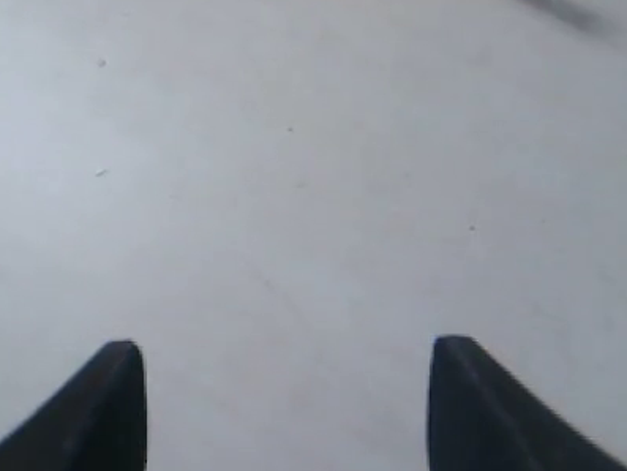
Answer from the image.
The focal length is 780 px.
So how far away from us is the point at 315,135 in this picture? Measure in millimeters. No need to be exact.
Answer: 372
If you stretched a string from the point at 501,103 straight to the point at 476,169, how long would it be? Measure in millimeters. No need to be exact.
Answer: 36
Calculate the distance from the point at 531,389 to the point at 315,135. Measure in millimeters. No need to be exact.
Answer: 148
What depth would a depth sensor at the camera report for the point at 476,169? Measure in millimeters. No need to be exact.
Answer: 360
How far away from the viewer does the point at 24,84 sit? Measure in millimeters. No need to be exact.
Answer: 394
how far away is the point at 305,312 from the camera in this shot
Measure in millimeters. No need to be exact.
Answer: 350
